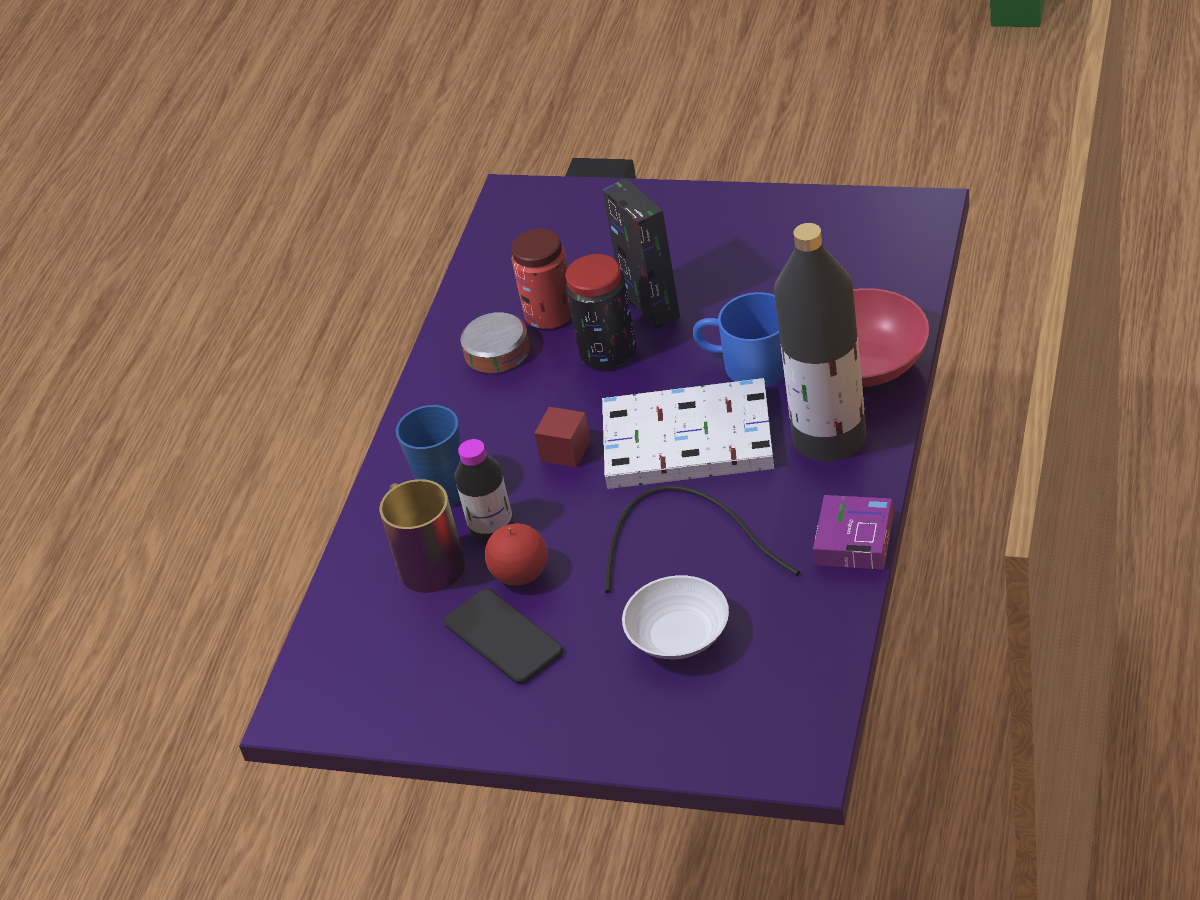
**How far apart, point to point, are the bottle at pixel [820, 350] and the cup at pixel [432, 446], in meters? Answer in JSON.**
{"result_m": 0.5}

